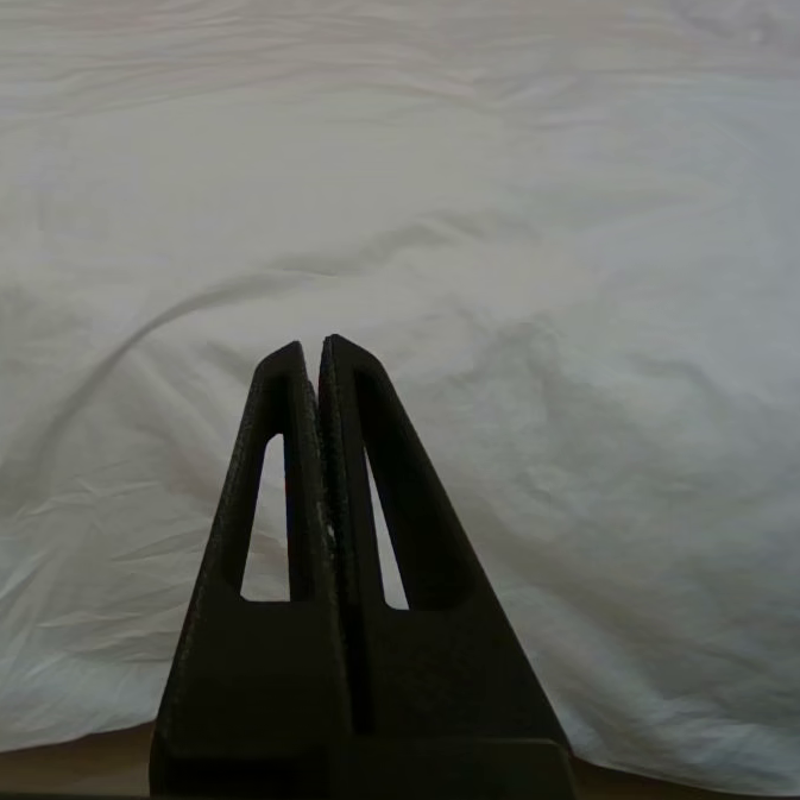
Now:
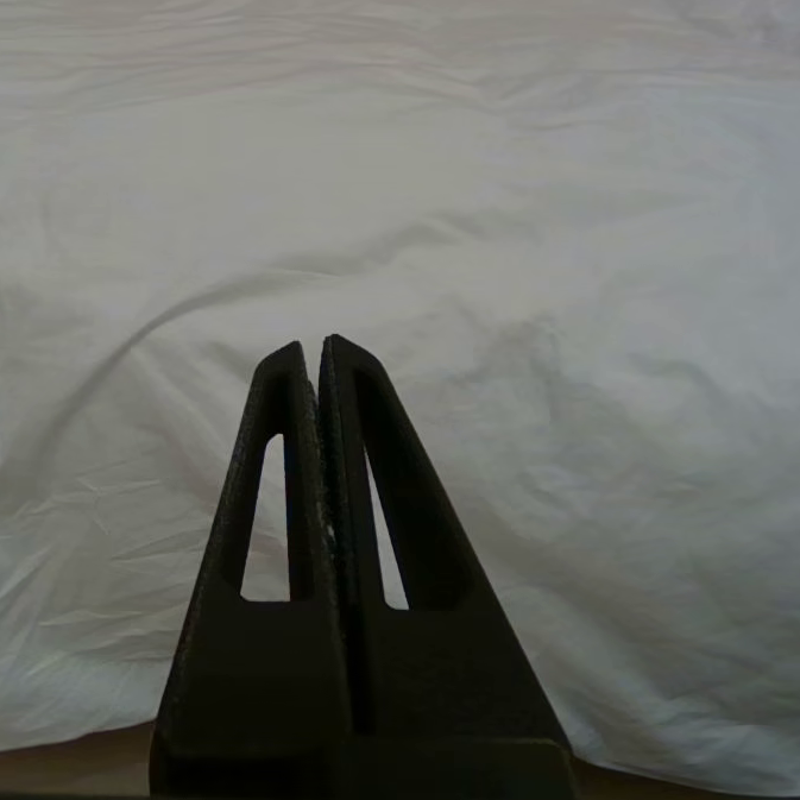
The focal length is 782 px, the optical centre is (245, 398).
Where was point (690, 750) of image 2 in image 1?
[689, 750]
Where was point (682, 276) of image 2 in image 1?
[681, 276]
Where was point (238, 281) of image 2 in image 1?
[236, 282]
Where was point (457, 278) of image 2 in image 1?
[455, 279]
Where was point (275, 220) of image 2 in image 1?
[273, 221]
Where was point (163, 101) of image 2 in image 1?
[161, 102]
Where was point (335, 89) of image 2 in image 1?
[333, 90]
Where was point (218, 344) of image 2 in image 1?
[216, 345]
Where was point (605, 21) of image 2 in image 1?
[604, 21]
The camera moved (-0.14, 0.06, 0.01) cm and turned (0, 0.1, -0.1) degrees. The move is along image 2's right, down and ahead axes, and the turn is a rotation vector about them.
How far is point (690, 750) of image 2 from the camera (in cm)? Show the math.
Same point in image 1: (689, 750)
Lens distortion: small
Corrected for the turn = (689, 750) rotated by (0, -0.1, 0.1) degrees = (687, 750)
Parallax in x = 687 − 690 = -3 px, too small to triangulate
Depth ≈ 51.8 cm
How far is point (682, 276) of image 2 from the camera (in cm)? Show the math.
Same point in image 1: (681, 276)
Lens distortion: small
Corrected for the turn = (681, 276) rotated by (0, -0.1, 0.1) degrees = (679, 277)
Parallax in x = 679 − 682 = -3 px, too small to triangulate
Depth ≈ 44.3 cm
